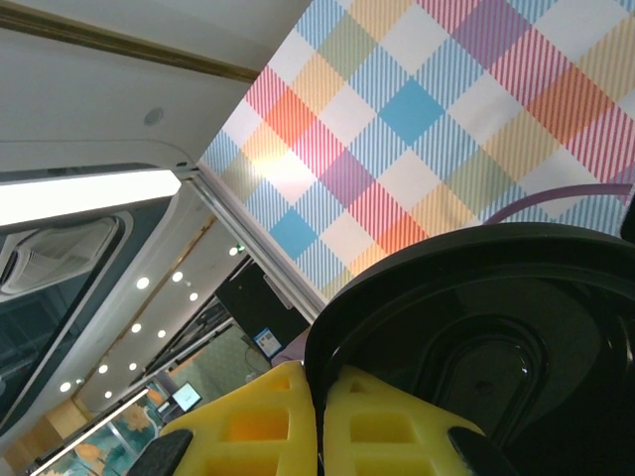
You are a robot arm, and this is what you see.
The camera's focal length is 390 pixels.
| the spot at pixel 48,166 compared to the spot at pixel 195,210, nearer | The spot at pixel 48,166 |
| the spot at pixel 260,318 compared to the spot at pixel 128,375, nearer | The spot at pixel 260,318 |
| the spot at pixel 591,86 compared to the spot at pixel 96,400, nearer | The spot at pixel 591,86 |
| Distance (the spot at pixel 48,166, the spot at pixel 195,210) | 205 cm |
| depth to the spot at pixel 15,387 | 451 cm |
